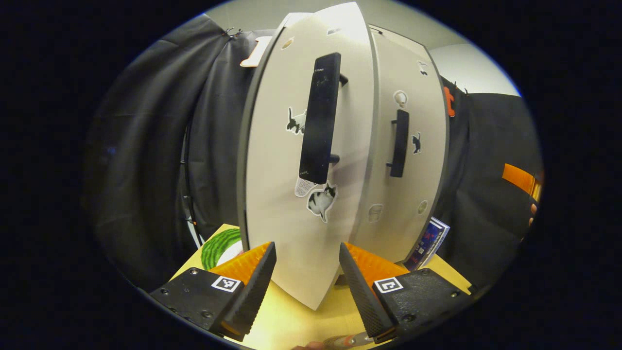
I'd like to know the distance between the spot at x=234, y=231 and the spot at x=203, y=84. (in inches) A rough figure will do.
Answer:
31 in.
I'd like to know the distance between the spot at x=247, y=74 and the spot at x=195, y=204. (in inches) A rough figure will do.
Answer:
32 in.
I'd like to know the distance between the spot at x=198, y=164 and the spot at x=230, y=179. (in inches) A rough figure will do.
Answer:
7 in.
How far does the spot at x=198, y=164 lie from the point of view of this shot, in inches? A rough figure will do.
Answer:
23 in.
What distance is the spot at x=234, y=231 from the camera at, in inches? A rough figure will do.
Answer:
20 in.
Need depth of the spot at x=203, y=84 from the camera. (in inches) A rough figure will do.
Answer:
19 in.
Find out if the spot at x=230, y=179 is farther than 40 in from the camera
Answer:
No.
